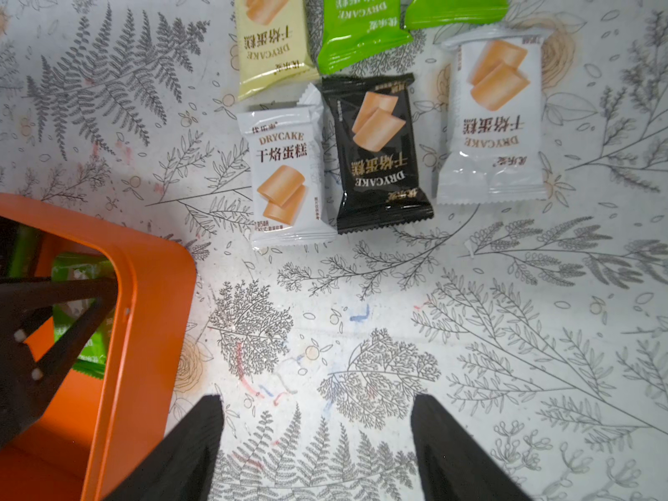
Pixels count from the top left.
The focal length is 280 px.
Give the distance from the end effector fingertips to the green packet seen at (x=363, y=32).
7.0 in.
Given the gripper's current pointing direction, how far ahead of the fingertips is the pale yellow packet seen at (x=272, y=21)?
5.7 in.
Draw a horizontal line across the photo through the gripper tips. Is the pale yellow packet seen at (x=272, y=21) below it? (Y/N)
N.
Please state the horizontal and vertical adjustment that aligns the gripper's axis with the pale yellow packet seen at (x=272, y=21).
Left by 1.1 in; up by 5.0 in.
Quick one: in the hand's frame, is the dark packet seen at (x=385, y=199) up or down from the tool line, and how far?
Up by 1.6 in.
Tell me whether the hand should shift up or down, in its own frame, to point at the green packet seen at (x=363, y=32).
Up.
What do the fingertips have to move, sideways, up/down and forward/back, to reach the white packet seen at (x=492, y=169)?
Right by 3.7 in; up by 2.2 in; forward by 3.7 in.
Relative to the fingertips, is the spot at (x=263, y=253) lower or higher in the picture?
Higher.
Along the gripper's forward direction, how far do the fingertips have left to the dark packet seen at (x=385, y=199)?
3.6 in.
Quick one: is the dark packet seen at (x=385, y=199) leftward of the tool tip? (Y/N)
N.
